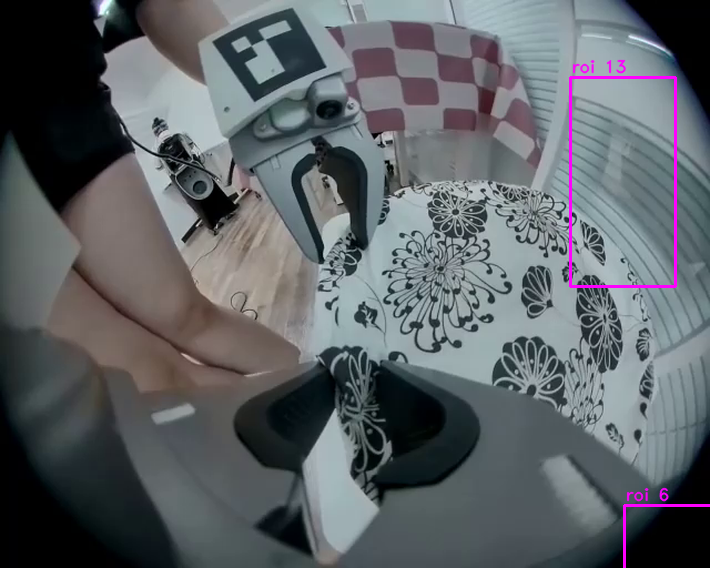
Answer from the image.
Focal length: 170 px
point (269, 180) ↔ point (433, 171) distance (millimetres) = 1153
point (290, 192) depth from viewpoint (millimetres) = 117
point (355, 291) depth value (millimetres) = 130
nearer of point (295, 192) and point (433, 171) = point (295, 192)
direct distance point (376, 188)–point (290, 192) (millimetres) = 76
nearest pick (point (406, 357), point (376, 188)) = point (406, 357)
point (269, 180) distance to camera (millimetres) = 106
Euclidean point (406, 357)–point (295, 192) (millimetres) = 149
